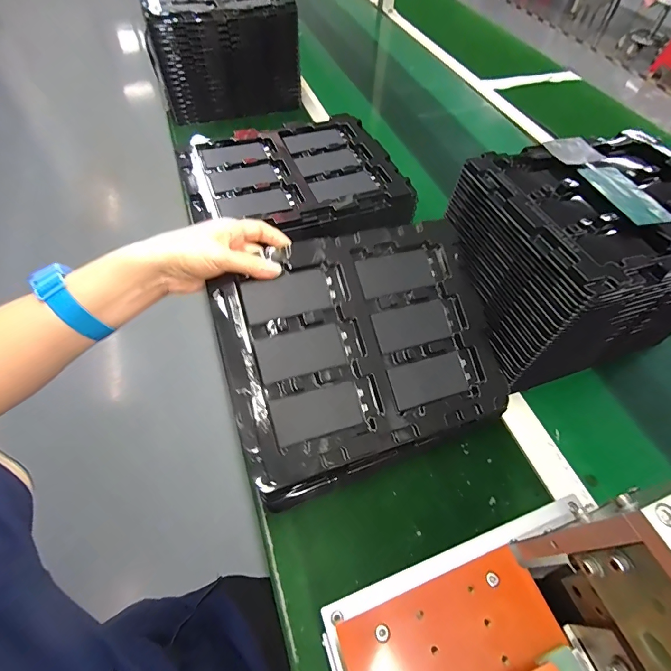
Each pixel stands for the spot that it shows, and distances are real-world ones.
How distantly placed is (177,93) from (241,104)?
12.7cm

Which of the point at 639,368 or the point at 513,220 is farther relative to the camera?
the point at 639,368

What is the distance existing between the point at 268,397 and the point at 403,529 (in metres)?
0.19

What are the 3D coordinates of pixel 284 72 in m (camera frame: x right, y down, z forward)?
(-0.107, -0.545, 0.781)

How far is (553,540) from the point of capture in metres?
0.23

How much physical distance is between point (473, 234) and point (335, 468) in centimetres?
30.3

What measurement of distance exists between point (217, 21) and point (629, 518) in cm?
90.2

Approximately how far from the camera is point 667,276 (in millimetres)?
344

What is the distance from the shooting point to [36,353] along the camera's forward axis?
12.92 inches

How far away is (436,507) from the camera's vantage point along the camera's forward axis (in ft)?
1.30

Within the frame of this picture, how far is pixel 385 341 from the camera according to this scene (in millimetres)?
383

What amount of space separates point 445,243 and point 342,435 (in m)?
0.24

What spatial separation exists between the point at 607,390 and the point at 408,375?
35.9cm

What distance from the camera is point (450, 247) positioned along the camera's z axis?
1.374 feet

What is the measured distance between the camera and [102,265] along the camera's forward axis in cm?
31.8

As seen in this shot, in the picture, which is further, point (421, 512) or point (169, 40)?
point (169, 40)

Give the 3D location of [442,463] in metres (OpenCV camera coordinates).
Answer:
(0.119, 0.142, 0.418)

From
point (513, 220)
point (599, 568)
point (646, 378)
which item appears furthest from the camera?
point (646, 378)

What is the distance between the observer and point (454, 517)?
0.39m

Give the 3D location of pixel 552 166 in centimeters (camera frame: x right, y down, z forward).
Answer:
(25.1, -19.5, 43.4)

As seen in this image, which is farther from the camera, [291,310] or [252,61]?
[252,61]

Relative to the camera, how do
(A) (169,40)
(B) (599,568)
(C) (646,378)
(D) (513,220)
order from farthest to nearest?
(A) (169,40)
(C) (646,378)
(D) (513,220)
(B) (599,568)

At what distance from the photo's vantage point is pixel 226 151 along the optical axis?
0.53m
